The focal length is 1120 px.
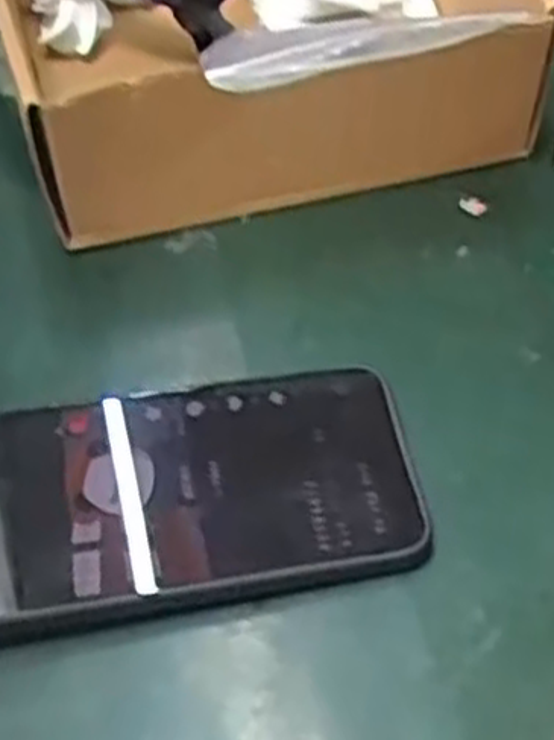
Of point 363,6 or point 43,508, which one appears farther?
point 363,6

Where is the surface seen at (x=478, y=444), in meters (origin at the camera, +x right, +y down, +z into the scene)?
(0.069, 0.026, 0.381)

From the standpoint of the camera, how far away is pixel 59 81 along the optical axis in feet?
1.65

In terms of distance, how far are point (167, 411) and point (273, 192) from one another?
112 millimetres

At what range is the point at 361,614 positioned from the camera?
0.34 metres

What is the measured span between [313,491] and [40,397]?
0.10 m

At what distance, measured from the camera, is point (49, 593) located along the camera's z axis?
1.107 ft

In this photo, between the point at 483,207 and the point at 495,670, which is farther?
the point at 483,207

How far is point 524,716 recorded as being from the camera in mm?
325

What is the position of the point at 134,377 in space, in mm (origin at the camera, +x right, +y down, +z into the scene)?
(-51, 3, 400)

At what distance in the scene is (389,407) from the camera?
1.254ft

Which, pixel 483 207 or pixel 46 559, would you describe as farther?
pixel 483 207

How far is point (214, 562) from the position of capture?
0.34m

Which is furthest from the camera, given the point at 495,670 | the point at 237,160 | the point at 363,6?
the point at 363,6

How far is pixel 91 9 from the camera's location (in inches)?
19.13

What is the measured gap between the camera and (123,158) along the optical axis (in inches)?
16.29

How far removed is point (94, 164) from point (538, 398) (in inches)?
7.12

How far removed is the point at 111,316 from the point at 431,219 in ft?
0.43

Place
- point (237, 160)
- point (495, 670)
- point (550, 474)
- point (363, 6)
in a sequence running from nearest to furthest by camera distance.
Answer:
point (495, 670) → point (550, 474) → point (237, 160) → point (363, 6)

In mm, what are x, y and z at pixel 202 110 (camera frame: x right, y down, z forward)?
(-26, -92, 400)

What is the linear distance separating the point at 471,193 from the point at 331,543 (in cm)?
17.3

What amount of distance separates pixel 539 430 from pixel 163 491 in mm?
132

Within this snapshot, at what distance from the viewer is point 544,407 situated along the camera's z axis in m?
0.39
